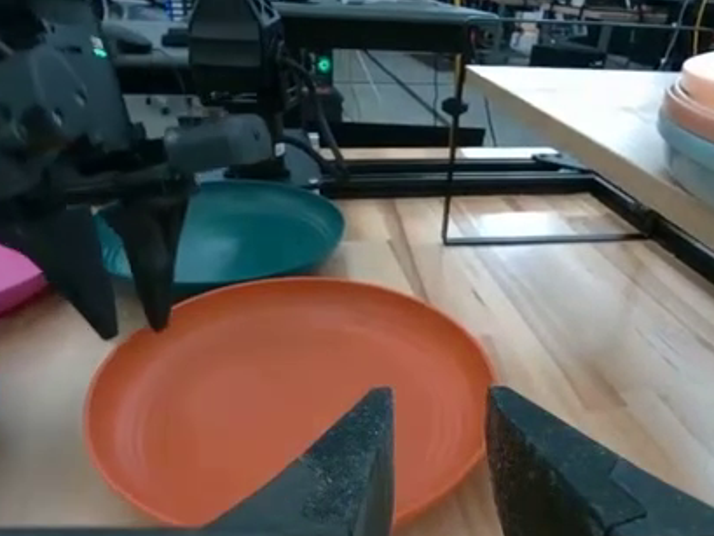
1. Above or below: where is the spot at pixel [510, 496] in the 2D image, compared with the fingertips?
below
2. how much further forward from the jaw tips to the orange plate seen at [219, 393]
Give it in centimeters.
17.6
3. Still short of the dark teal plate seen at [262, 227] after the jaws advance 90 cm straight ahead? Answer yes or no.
no
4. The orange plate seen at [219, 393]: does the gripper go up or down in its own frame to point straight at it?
down
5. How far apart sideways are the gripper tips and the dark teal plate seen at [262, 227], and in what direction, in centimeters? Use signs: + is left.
12.5
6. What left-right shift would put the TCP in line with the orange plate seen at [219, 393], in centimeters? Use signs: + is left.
10.6
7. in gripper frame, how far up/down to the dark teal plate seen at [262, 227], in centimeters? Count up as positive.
-5.0
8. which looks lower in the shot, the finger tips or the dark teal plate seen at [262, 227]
the finger tips
